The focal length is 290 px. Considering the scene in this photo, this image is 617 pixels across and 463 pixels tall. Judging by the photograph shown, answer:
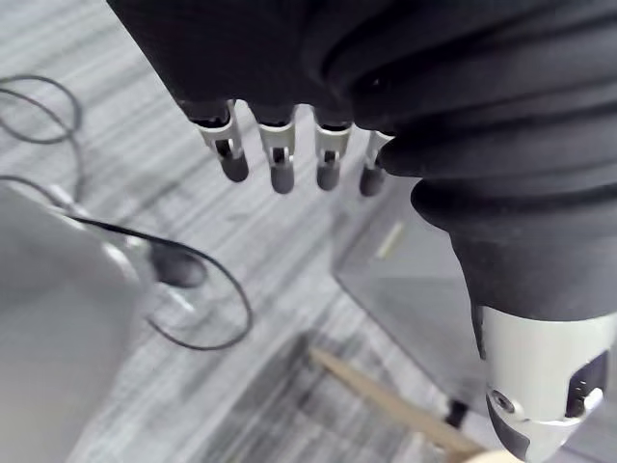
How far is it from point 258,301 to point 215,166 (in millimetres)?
296

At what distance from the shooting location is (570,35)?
5.0 centimetres

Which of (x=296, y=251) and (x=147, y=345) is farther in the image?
(x=296, y=251)

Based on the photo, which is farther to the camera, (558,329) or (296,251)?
(296,251)

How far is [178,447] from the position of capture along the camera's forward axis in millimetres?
521

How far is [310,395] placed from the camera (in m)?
0.64

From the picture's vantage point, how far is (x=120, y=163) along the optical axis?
0.53 meters

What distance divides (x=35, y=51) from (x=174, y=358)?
579 millimetres

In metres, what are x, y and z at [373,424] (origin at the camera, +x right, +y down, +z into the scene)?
(0.142, 0.455, 0.710)

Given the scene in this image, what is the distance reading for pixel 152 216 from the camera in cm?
54.3

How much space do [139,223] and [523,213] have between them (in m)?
0.60

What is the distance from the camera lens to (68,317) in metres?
0.19

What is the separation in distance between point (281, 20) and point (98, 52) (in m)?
0.68

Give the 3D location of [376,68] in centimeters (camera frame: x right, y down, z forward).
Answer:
(1.3, -3.5, 6.0)

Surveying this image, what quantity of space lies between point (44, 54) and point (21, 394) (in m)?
0.60

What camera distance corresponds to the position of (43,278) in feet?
0.59

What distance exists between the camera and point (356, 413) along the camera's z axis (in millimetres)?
690

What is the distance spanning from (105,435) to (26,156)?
473mm

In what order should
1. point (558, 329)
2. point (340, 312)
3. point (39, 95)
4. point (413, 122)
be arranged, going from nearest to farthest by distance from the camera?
point (413, 122), point (558, 329), point (39, 95), point (340, 312)

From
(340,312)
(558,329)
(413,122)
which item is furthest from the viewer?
(340,312)

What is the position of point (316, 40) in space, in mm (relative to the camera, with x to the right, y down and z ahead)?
(0, -41, 61)

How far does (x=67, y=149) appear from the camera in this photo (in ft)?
1.62
